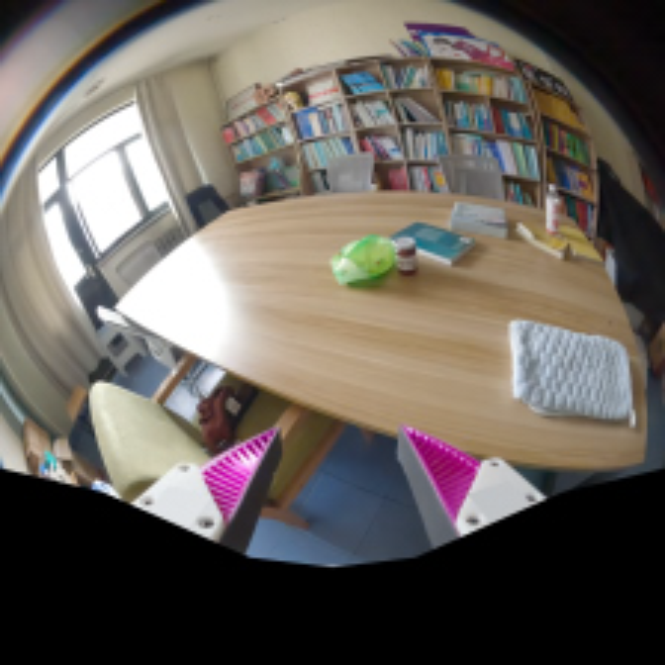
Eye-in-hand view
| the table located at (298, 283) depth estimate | 29.9 in |
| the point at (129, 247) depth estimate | 68.0 in |
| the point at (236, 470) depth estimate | 4.0 in |
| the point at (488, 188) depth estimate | 50.7 in |
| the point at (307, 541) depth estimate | 31.7 in |
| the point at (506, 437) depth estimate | 12.4 in |
